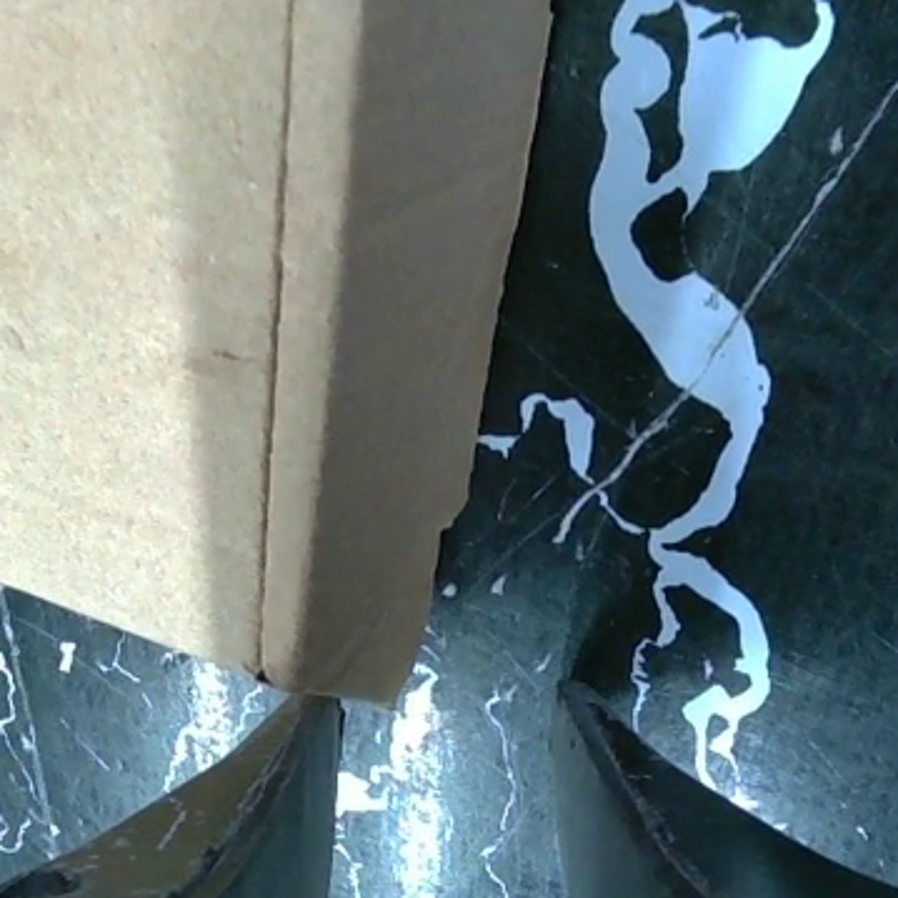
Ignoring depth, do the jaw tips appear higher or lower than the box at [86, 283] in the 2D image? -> lower
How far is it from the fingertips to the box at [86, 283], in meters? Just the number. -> 0.08
